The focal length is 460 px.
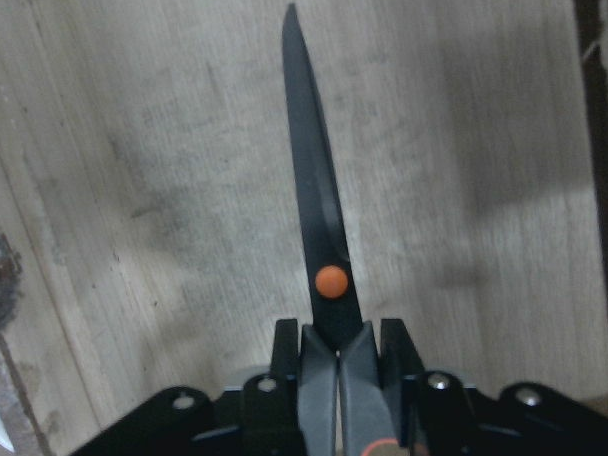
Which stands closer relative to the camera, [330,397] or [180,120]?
[330,397]

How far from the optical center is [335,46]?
201 mm

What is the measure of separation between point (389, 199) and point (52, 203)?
0.140m

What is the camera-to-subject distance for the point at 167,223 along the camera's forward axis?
21.0 cm

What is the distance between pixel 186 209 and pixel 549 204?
16.4 cm

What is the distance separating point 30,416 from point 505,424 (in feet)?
0.489

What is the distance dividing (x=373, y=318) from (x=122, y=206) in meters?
0.125

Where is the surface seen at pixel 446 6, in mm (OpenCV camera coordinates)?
(61, -95, 199)

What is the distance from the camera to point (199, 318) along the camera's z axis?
215 mm

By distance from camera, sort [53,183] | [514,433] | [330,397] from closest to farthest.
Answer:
[514,433], [330,397], [53,183]

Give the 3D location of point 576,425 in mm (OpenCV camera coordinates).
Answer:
(55, 40, 93)

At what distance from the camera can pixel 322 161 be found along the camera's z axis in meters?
0.137

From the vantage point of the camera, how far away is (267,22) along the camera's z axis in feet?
0.655

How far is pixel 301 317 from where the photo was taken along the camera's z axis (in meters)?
0.214

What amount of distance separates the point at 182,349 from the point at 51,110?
0.119 m

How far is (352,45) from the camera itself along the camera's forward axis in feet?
0.658

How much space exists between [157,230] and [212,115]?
0.057 meters

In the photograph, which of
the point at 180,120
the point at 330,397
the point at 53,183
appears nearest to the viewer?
the point at 330,397

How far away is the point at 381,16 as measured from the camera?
0.200m

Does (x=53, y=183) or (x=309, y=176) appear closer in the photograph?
(x=309, y=176)

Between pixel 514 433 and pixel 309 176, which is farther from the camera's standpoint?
pixel 309 176

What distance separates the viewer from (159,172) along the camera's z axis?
0.207 m

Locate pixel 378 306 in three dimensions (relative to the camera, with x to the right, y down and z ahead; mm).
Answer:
(34, 36, 214)
